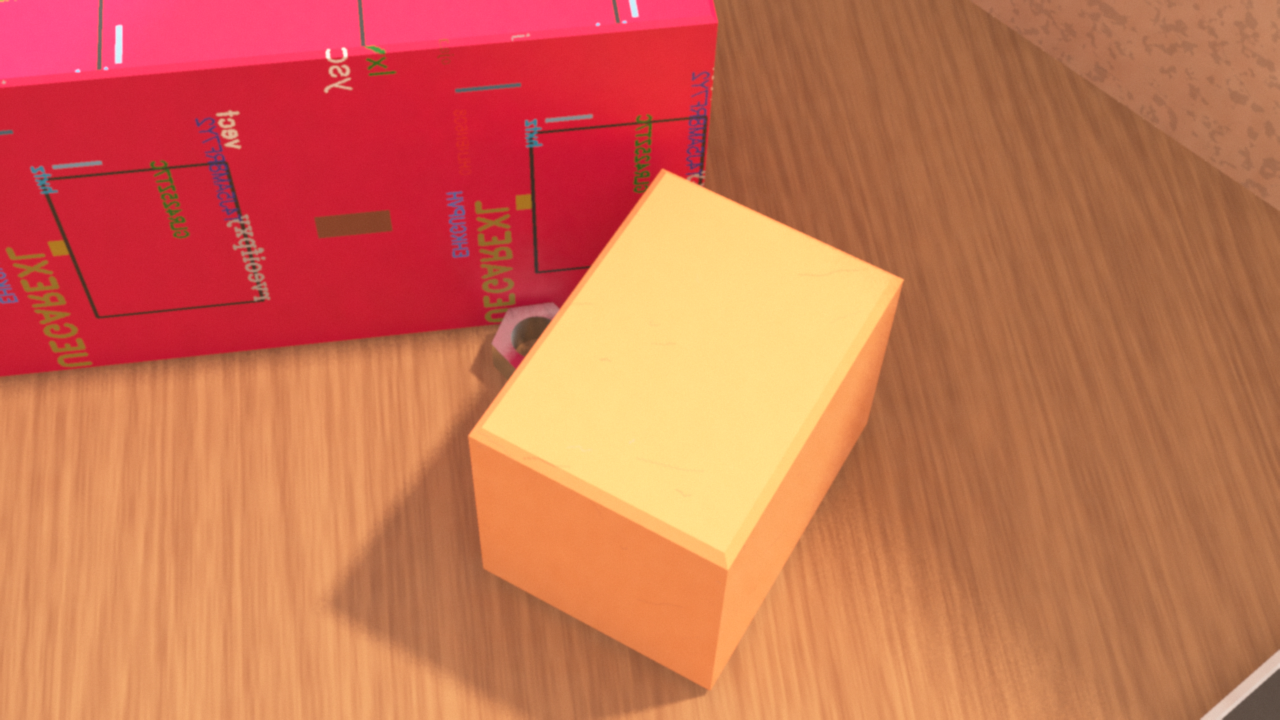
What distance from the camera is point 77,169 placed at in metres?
0.252

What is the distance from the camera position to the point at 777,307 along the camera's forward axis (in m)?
0.251

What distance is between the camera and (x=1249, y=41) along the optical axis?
11.76 inches

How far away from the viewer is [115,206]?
260 millimetres

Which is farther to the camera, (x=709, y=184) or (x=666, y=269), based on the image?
(x=709, y=184)

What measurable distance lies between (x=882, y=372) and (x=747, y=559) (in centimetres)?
6.7

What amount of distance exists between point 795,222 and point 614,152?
5.7cm

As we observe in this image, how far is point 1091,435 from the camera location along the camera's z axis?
0.291 metres

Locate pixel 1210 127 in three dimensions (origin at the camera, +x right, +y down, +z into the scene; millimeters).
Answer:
(102, -41, 317)

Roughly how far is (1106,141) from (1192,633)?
0.097 m

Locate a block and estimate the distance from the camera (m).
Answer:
(680, 424), 0.240 m

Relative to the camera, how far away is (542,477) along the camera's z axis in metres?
0.238

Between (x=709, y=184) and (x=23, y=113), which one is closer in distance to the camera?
(x=23, y=113)

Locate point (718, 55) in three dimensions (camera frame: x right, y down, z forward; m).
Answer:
(0.015, -0.057, 0.334)

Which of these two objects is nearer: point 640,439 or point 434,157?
point 640,439

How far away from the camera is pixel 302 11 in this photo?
0.244m

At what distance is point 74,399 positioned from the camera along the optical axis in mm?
290

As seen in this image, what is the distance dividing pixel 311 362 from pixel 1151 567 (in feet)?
0.457
